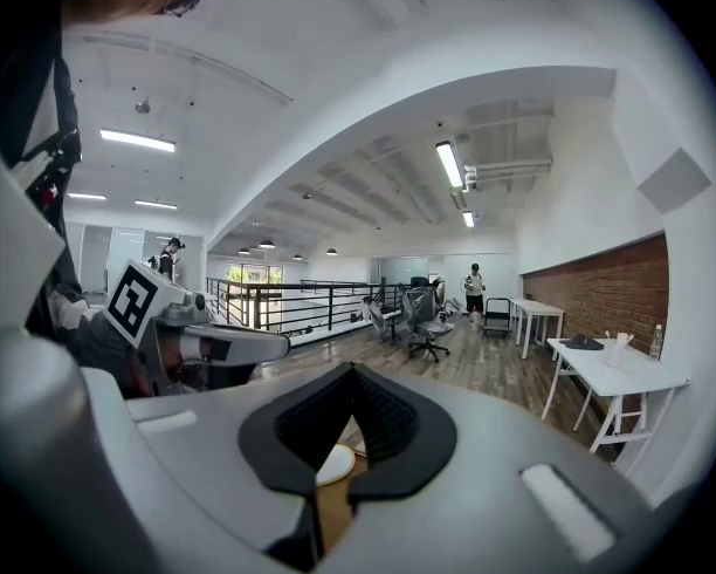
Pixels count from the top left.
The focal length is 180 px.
Report the depth value at pixel [439, 376].
a. 3.52m
b. 1.94m
b. 1.94m
At what distance from the camera does pixel [440, 188] appear?
a. 7.95m
b. 1.70m
c. 3.67m
c. 3.67m
Estimate how far from the lens pixel [356, 170] is.
a. 3.39m
b. 1.60m
c. 7.19m
a. 3.39m
I'd like the distance from the camera to pixel [346, 359].
a. 2.43m
b. 4.83m
a. 2.43m
Depth order question: does pixel [279, 143] come after pixel [221, 168] going away from the camera?
a. No
b. Yes
a. No
